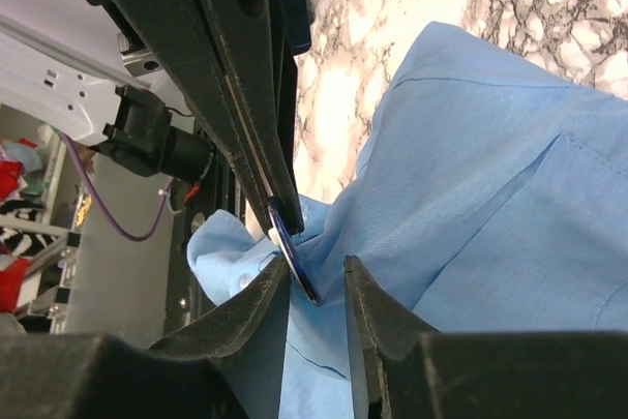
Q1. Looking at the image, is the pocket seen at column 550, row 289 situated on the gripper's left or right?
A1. I'm going with right.

